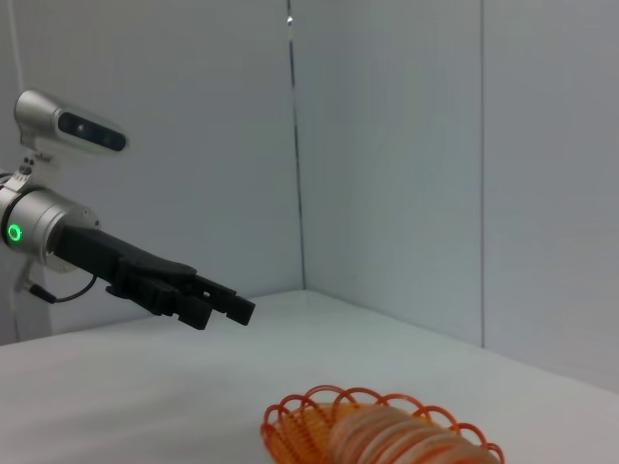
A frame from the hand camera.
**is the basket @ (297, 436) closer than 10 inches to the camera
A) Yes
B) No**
B

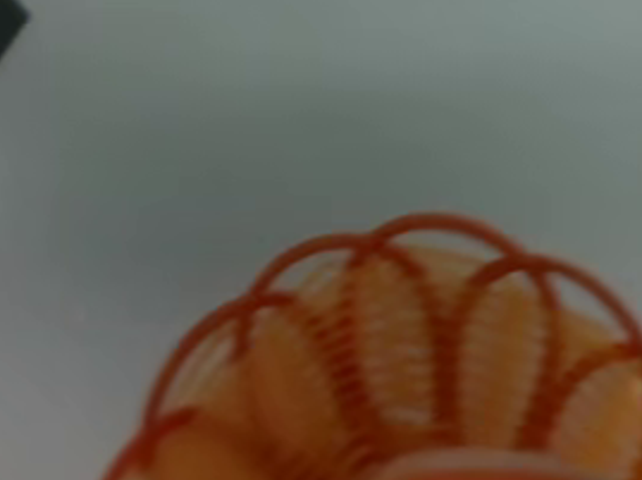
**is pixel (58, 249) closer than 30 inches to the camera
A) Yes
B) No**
A

